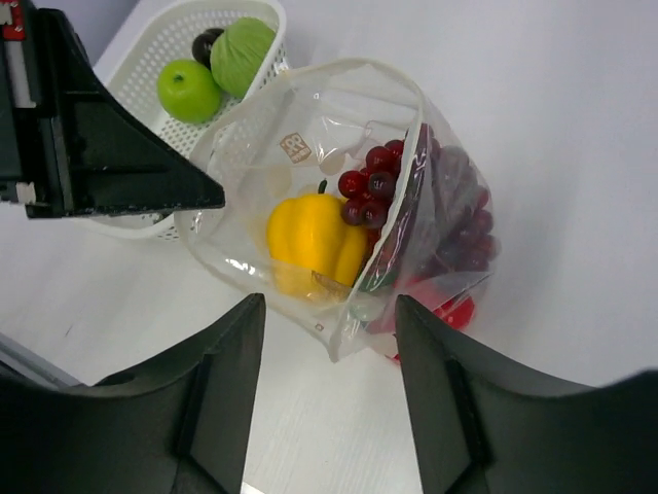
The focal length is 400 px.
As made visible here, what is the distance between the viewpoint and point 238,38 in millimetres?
493

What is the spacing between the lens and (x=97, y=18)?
744mm

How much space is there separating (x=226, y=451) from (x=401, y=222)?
0.485ft

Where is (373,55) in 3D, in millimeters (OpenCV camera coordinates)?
(55, -264, 538)

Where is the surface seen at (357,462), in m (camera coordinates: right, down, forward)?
(0.022, 0.189, 0.358)

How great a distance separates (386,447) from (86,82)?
1.138 feet

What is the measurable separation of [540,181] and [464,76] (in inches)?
6.59

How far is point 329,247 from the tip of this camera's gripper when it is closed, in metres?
0.133

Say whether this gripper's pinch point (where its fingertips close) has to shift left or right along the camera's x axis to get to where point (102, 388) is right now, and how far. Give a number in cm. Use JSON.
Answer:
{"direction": "left", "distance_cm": 3.5}

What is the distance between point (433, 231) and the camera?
0.239m

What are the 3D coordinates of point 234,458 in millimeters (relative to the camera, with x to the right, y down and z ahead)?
(-26, 54, 104)

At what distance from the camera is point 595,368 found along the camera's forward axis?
0.332m

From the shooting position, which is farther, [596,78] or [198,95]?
[198,95]

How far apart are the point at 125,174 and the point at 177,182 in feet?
0.087

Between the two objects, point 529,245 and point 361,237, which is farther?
point 529,245

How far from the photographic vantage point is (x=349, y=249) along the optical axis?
0.290m

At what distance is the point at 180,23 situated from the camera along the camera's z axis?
1.902 ft

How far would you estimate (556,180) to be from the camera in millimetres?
402

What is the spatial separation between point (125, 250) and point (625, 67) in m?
0.628

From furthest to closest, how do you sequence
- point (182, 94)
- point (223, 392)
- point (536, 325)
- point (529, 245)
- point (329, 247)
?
point (182, 94)
point (529, 245)
point (536, 325)
point (329, 247)
point (223, 392)

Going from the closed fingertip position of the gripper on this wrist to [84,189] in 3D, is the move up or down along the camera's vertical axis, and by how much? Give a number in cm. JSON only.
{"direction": "up", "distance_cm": 5.2}

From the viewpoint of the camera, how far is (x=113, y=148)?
213mm

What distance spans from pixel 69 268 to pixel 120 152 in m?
0.422

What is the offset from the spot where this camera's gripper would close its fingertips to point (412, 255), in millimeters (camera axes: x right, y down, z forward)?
(47, -17, 81)

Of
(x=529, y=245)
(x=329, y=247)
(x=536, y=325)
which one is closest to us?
(x=329, y=247)

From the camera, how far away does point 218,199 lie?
24.0cm

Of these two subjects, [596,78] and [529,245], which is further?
[596,78]
